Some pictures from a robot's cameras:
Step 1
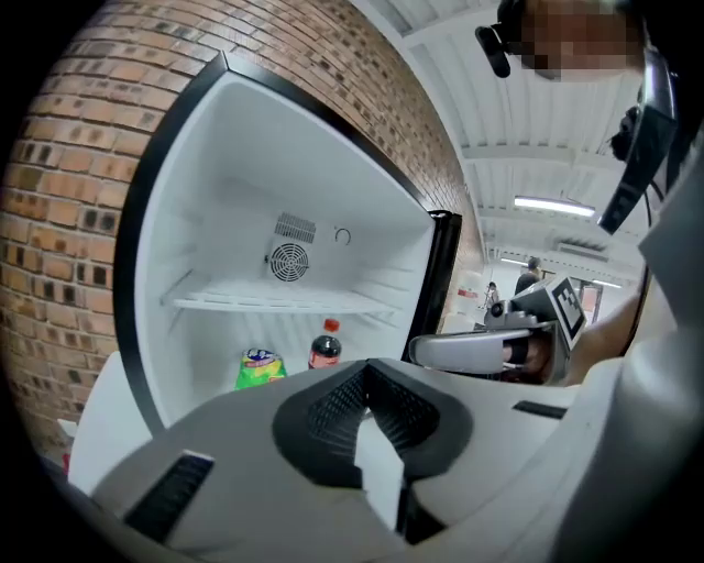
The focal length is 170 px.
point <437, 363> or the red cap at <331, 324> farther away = the red cap at <331, 324>
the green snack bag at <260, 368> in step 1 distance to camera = 26.0 centimeters
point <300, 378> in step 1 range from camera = 7.7 centimeters
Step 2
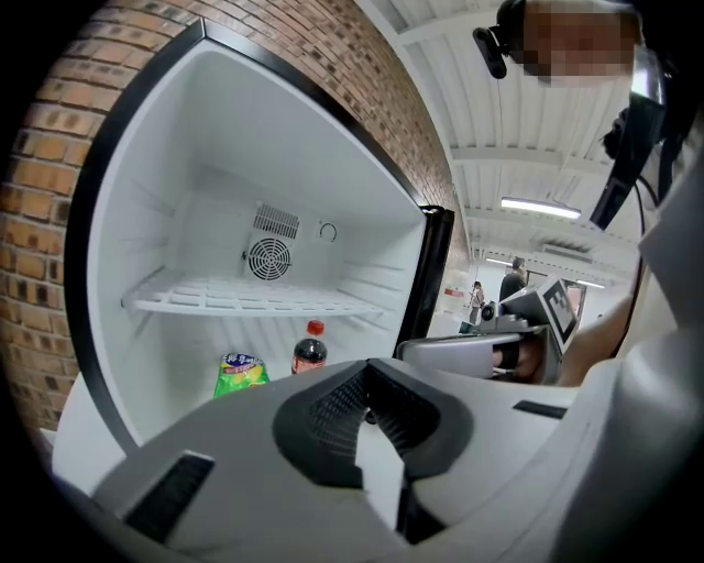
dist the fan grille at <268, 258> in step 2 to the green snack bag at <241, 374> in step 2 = 21.3 centimeters
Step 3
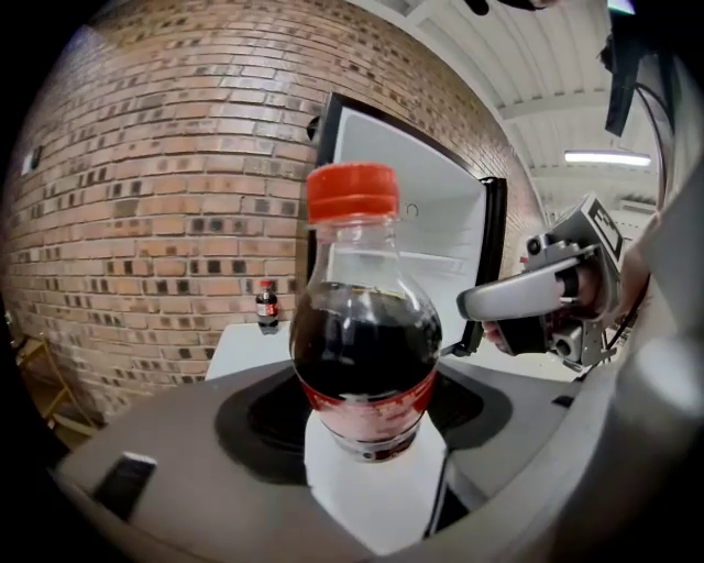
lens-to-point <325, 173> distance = 7.3 centimeters
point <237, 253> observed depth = 40.6 centimeters
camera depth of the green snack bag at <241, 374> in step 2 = 22.6 centimeters
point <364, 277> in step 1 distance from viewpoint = 39.4 centimeters
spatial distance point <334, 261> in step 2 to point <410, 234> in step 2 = 19.0 centimeters
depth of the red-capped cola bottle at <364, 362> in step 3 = 7.4 centimeters
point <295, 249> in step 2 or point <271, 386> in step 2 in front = point <271, 386> in step 2
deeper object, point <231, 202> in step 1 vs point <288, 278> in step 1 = point <288, 278> in step 1
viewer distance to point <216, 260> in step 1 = 21.9 centimeters
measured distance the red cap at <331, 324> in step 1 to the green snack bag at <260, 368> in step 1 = 16.4 centimeters
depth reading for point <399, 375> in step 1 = 7.9 centimeters
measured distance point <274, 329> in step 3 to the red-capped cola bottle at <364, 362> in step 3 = 44.6 centimeters
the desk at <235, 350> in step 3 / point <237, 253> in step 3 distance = 26.4 centimeters
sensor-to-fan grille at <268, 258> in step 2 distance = 28.0 centimeters
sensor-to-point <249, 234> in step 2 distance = 24.5 centimeters
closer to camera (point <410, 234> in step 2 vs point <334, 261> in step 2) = point <410, 234> in step 2
